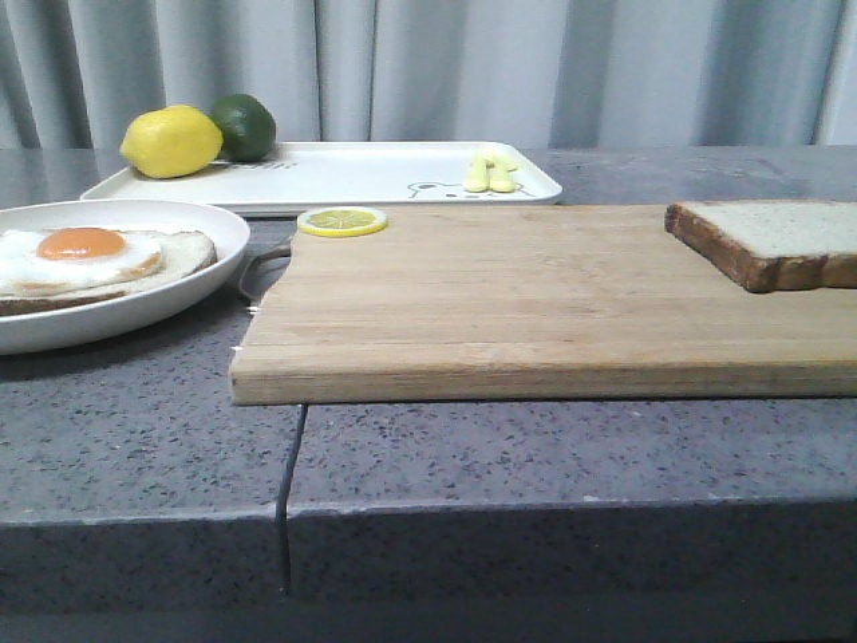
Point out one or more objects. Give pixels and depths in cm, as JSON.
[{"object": "white round plate", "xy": [40, 328], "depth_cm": 26.9}, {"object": "white bear print tray", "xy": [468, 180], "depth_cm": 56.7}, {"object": "yellow lemon", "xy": [169, 141], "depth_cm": 58.6}, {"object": "fried egg", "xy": [54, 259], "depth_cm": 33.2}, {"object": "green lime", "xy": [249, 129], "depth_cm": 65.1}, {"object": "grey pleated curtain", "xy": [725, 73], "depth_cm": 86.9}]
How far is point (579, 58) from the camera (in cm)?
80.7
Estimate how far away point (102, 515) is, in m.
0.202
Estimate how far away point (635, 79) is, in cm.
82.9
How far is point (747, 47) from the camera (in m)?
0.848
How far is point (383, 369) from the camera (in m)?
0.256
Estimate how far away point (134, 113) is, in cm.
81.4
